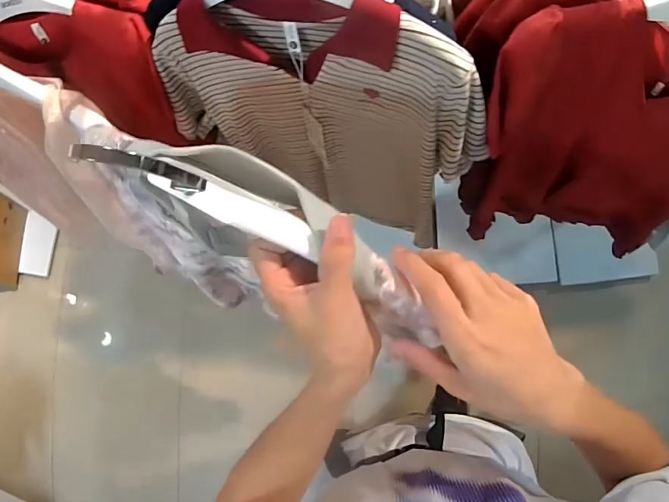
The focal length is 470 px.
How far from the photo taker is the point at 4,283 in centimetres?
170.1

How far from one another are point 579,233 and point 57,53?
1.667 m

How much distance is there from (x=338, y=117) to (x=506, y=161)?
242 mm

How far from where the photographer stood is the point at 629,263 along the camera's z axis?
4.964 feet

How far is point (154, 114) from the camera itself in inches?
25.81

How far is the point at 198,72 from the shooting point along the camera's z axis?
22.64 inches

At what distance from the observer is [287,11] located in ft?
1.479

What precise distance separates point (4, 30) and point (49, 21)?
94mm

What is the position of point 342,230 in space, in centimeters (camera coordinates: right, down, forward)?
(0.5, -1.2, 28.6)

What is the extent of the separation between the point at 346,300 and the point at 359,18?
10.64 inches

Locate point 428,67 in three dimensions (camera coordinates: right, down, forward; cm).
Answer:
(9.3, -18.1, 43.1)

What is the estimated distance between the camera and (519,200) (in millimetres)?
746

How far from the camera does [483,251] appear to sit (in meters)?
1.676

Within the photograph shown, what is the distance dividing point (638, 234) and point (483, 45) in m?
0.572

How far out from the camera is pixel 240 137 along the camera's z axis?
73.0cm

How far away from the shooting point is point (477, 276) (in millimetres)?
303

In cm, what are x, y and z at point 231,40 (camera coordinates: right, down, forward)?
(-12.2, -23.6, 48.3)

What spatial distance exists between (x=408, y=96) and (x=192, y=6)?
271 millimetres
